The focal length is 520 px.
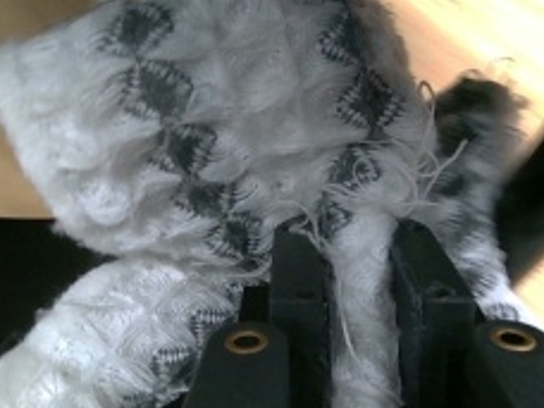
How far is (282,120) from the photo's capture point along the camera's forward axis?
0.094m

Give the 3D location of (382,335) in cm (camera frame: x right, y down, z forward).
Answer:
(1.8, 2.1, 8.2)

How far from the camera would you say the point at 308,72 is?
3.64 inches

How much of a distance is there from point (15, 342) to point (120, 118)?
1.68 inches

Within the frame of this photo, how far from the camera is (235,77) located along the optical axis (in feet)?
0.304

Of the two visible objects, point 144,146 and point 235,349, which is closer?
point 235,349

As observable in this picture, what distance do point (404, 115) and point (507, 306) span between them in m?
0.039

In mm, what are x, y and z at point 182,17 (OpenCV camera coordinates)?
(-15, -32, 92)

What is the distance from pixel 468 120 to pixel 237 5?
4.8 centimetres

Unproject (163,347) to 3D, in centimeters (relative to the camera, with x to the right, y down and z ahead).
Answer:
(-1.8, 2.4, 8.7)

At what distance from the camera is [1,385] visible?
0.084m

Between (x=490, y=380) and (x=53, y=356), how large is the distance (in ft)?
0.220

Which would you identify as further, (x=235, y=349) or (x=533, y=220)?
(x=533, y=220)

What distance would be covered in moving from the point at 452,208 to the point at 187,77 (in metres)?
0.053

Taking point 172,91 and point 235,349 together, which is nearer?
point 235,349

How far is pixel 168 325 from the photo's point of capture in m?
0.089

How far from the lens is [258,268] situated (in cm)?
9.6

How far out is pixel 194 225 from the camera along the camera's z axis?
96 mm

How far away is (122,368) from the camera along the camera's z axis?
0.279 ft

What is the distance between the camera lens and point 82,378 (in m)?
0.084

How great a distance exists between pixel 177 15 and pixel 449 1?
173mm
